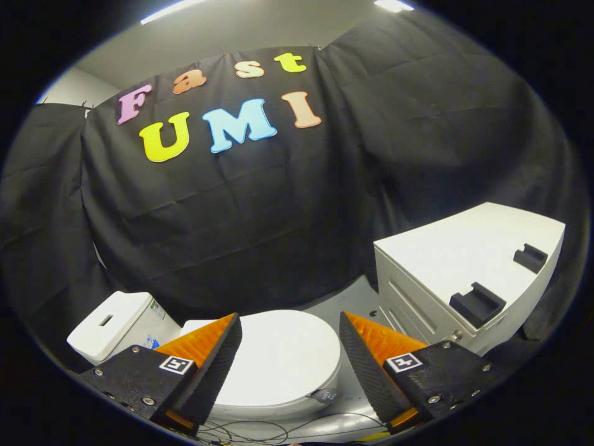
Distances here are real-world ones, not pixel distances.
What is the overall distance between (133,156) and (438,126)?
158.3cm

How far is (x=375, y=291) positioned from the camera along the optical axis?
113.9 centimetres

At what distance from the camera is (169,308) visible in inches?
37.96

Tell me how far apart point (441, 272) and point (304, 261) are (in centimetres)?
90.4

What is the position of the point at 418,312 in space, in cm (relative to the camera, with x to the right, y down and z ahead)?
(23.8, 19.5, 30.6)

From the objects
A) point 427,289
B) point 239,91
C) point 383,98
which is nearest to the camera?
point 427,289

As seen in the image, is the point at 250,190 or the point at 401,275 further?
the point at 250,190

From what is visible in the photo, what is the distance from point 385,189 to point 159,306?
3.903 ft

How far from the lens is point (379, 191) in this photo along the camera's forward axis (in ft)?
3.603

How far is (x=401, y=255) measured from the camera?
1.279ft

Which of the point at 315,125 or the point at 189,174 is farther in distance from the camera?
the point at 315,125

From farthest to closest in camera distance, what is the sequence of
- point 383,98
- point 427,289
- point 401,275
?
point 383,98, point 401,275, point 427,289

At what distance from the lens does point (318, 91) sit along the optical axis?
1073 millimetres

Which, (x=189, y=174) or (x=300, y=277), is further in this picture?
(x=300, y=277)

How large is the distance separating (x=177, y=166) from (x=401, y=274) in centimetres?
112.3

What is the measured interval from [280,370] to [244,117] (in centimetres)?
125.8

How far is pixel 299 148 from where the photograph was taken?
107.1 cm

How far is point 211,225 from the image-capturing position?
987 millimetres

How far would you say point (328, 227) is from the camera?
3.838ft

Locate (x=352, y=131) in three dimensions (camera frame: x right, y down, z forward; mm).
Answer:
(335, -633, 1068)

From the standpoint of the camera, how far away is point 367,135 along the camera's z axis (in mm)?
985

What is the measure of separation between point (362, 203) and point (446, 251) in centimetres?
86.4

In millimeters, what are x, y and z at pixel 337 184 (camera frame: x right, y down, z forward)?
(237, -257, 1157)
